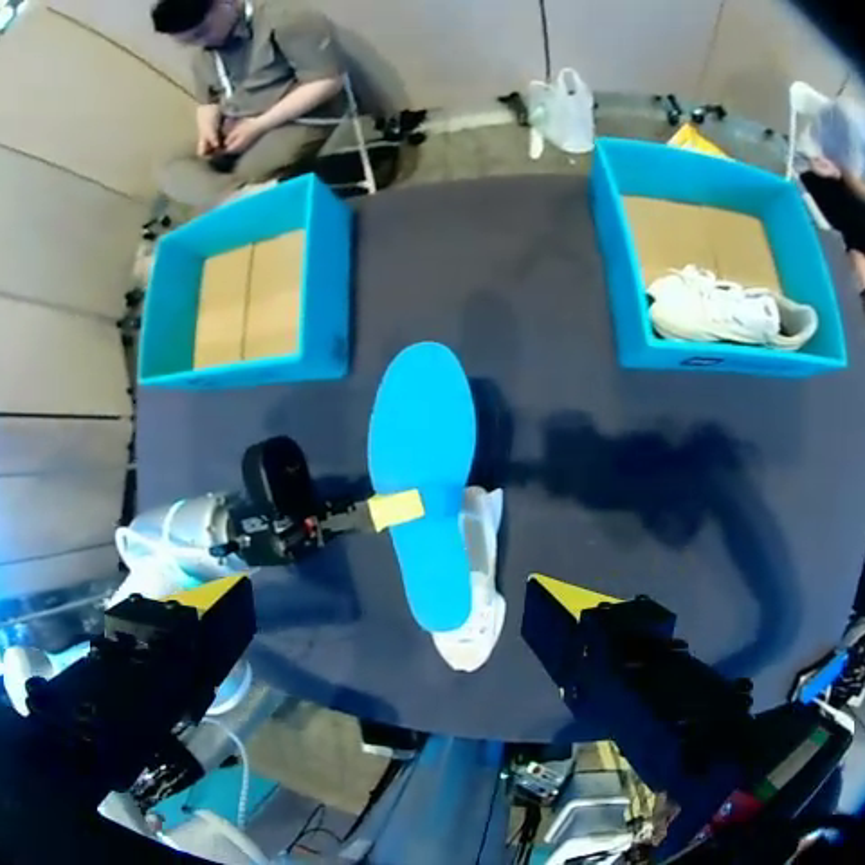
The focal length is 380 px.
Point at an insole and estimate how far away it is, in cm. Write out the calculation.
Position in the image: (422, 431)
Opposite edges: (373, 486), (464, 486)
Size in the image = 464 - 373 = 91 px
Real size ≈ 7.4 cm
Distance = focal length · real size / size in the image = 380 · 7.4 / 91 = 30.9 cm
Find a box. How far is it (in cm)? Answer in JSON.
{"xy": [245, 307], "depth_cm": 65.5}
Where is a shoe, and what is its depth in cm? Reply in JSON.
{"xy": [698, 307], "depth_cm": 34.9}
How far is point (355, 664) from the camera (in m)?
0.60
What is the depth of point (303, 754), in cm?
157.9
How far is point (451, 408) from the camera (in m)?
0.30
